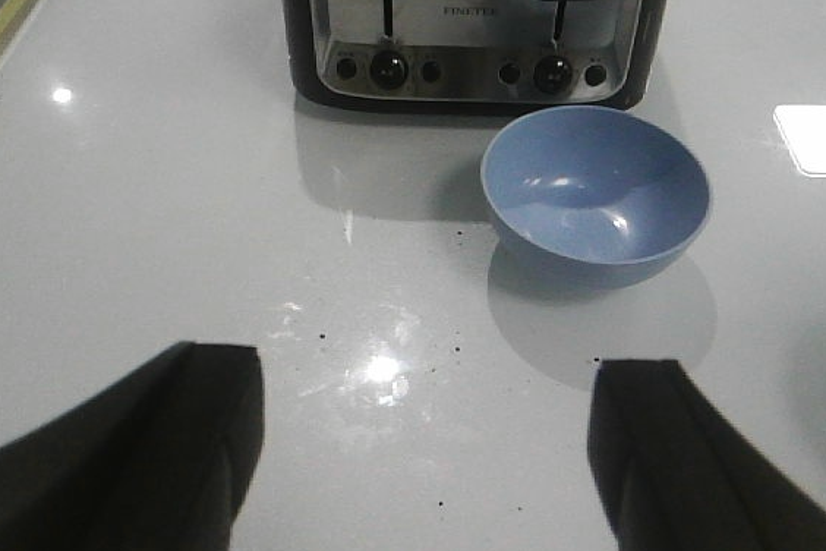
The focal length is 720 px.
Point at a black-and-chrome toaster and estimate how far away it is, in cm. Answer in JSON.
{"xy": [444, 13], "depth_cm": 48.1}
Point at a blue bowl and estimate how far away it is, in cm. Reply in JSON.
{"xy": [598, 197], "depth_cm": 48.2}
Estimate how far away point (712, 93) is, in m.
0.574
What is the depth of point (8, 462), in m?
0.077
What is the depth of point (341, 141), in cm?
53.0
